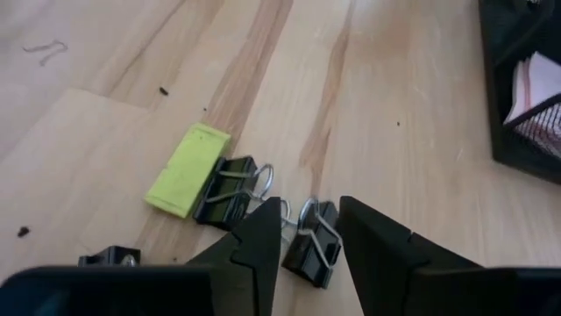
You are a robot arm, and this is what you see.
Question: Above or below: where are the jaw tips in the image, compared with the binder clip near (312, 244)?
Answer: Above

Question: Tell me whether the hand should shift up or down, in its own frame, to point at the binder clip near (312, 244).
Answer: Down

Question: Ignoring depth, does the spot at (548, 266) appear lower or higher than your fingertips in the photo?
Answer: Lower

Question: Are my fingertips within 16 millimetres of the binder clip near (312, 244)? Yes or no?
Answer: No

